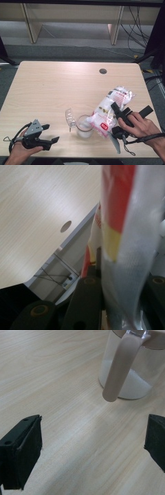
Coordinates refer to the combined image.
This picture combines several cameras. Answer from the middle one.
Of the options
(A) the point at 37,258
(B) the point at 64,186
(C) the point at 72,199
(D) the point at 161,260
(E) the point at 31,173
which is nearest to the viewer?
(E) the point at 31,173

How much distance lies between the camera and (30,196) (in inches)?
11.28

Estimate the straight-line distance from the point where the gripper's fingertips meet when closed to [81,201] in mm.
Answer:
396

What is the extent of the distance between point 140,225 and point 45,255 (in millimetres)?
559

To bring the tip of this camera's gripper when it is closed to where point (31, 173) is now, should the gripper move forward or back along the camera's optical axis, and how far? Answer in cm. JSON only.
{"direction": "forward", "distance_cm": 14.0}

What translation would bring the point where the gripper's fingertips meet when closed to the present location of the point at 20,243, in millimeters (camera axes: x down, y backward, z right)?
(-17, -274, -172)

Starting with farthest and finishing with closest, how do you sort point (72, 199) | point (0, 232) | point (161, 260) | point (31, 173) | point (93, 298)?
point (161, 260), point (72, 199), point (0, 232), point (31, 173), point (93, 298)

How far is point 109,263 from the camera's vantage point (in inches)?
2.84

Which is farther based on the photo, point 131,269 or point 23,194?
point 23,194

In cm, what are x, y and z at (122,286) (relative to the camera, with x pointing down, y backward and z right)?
(1.9, -6.9, 1.9)

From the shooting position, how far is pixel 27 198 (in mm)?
287

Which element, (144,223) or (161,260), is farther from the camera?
(161,260)

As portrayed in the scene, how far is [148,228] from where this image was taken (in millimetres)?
64

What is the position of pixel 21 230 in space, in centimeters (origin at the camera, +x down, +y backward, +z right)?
(-3.7, -34.6, -13.3)

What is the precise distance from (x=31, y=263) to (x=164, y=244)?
440.3 centimetres

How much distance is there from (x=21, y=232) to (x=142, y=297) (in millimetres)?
331

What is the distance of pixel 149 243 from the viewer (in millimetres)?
65

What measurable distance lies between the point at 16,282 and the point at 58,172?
1.424 feet

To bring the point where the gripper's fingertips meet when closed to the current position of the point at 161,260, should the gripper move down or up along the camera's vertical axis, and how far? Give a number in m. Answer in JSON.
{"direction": "down", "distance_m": 0.356}

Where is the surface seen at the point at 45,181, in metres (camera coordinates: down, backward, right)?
(-0.122, -0.287, -0.067)

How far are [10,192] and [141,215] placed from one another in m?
0.24

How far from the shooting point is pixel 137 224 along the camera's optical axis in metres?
0.07

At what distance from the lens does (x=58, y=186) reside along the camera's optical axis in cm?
32.7

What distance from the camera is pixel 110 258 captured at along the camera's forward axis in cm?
7.1

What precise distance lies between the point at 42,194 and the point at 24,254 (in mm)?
210

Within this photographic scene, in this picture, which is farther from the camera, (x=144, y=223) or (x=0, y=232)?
(x=0, y=232)

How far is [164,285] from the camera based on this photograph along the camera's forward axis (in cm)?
6.5
